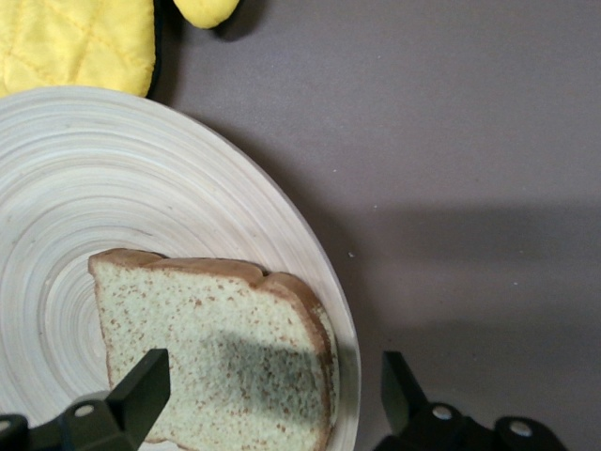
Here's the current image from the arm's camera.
(1) Estimate how far from the lens the bread seen at (216,343) is.
Solution: Roughly 0.178 meters.
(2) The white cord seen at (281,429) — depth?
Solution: White cord not visible.
(3) What's the spatial distance between pixel (485,387) and pixel (574,206)?
Solution: Roughly 0.105 meters.
(4) Depth-wise, how much farther is the plate seen at (141,188) than pixel (212,161)?
Solution: Roughly 0.027 meters.
